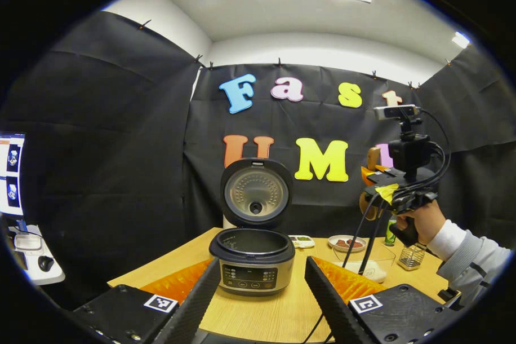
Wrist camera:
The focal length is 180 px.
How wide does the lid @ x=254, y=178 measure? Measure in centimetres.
Looks like 22.4 centimetres.
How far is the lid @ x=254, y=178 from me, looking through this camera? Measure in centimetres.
Depth: 56.0 centimetres.
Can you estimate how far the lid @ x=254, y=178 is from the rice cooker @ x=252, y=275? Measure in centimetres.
Straight line: 32.4 centimetres.
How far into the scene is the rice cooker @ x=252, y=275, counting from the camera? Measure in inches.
Its depth is about 14.6 inches.
